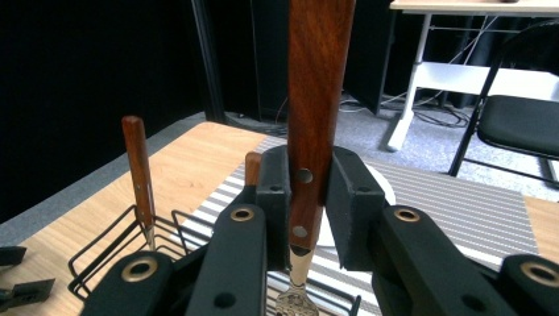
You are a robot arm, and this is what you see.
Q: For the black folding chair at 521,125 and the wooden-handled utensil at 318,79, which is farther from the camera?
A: the black folding chair
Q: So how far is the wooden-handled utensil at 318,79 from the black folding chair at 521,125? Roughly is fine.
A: 118 cm
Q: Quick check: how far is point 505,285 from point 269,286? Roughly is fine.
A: 31 cm
